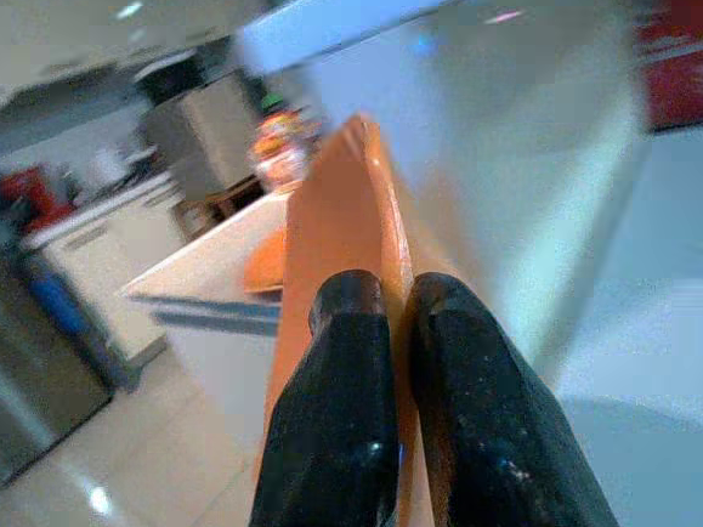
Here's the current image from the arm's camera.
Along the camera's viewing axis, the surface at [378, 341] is 0.071 metres out.
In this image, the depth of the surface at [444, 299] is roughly 0.081 metres.
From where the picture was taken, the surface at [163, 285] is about 0.767 metres away.
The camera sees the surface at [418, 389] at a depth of 0.081 metres.
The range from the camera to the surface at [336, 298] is 0.083 metres.
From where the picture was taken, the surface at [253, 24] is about 0.318 metres away.
